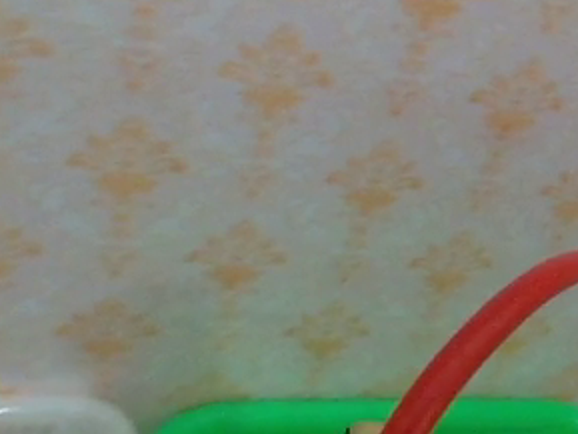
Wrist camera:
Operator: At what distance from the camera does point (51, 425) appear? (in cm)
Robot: approximately 51.2 centimeters
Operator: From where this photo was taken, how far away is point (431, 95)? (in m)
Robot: approximately 0.431 meters
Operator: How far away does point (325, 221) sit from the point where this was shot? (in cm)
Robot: approximately 47.3 centimeters
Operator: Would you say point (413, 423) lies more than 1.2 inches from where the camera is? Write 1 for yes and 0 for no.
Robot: 1
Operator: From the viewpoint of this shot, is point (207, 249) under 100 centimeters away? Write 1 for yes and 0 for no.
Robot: 1
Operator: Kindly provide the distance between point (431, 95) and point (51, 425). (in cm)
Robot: approximately 31.3 centimeters
